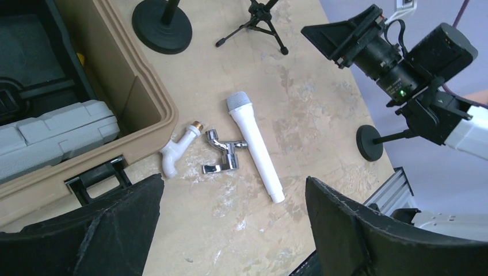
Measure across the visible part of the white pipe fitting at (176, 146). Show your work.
True span ~ 9.5 cm
Endpoints: (162, 171), (191, 123)
Apparent span = sqrt((191 - 162)**2 + (171 - 123)**2) = 56 px
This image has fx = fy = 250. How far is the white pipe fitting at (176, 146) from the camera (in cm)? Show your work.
Distance = focal length * true span / apparent span = 250 * 9.5 / 56 = 42.4 cm
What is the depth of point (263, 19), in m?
0.55
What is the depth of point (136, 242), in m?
0.11
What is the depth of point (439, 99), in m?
0.37
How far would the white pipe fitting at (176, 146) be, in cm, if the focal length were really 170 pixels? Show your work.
Distance = focal length * true span / apparent span = 170 * 9.5 / 56 = 28.8 cm
